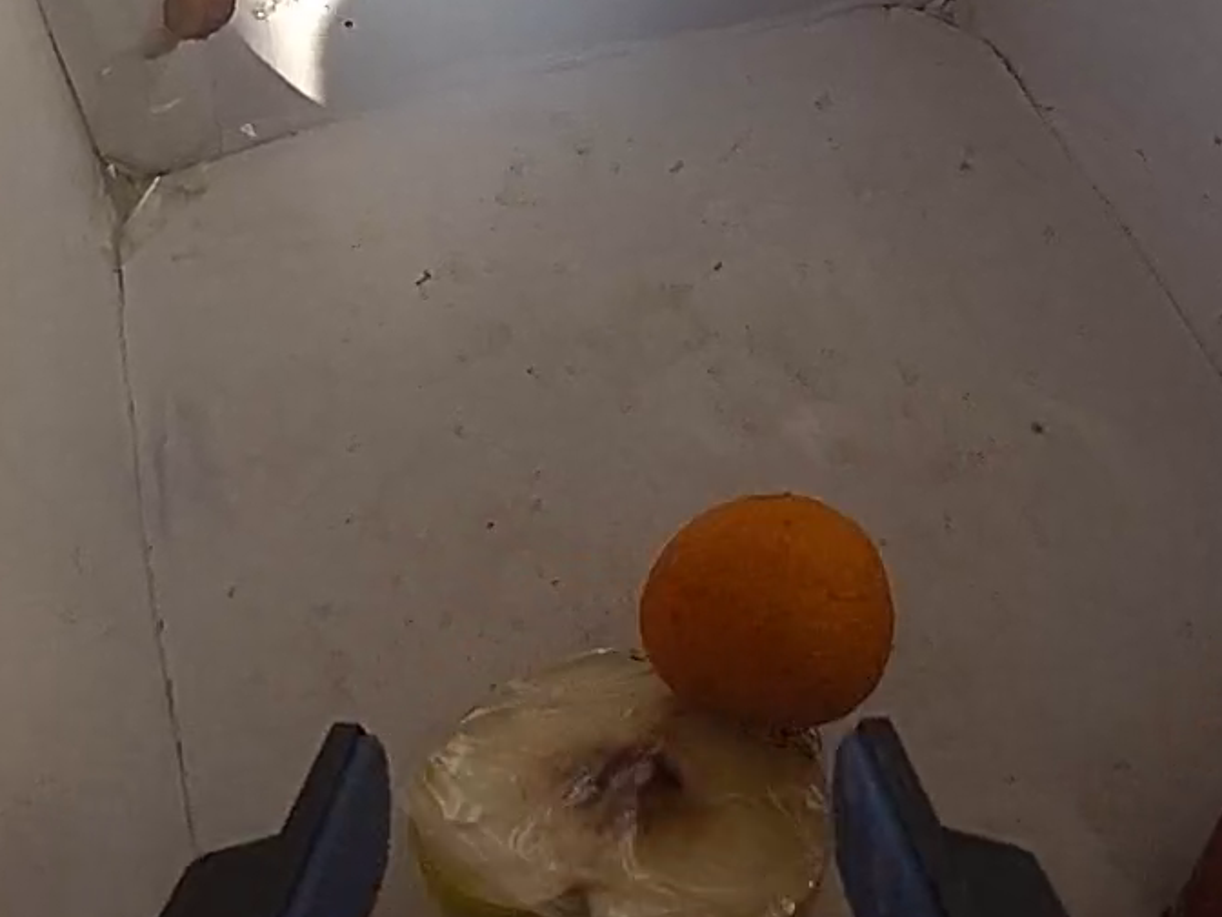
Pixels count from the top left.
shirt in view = no
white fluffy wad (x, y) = not in this picture
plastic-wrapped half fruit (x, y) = (x=621, y=866)
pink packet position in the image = not in frame
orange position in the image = (x=762, y=610)
